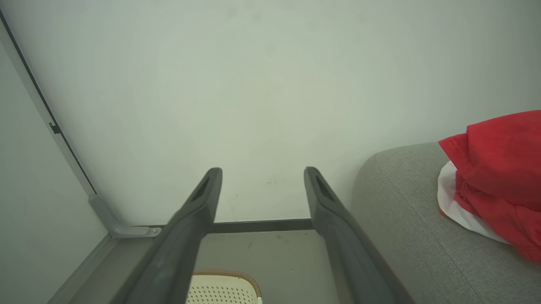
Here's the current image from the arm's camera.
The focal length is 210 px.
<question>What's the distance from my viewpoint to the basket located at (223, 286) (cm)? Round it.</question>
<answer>51 cm</answer>
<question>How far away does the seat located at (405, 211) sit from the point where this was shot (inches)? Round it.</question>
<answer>14 in</answer>
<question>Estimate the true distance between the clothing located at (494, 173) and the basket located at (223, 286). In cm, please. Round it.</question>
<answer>56 cm</answer>
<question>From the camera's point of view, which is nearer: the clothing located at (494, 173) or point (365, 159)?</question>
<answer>The clothing located at (494, 173)</answer>
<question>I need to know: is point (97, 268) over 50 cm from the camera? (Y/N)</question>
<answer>Y</answer>
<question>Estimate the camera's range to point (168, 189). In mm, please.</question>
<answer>728 mm</answer>
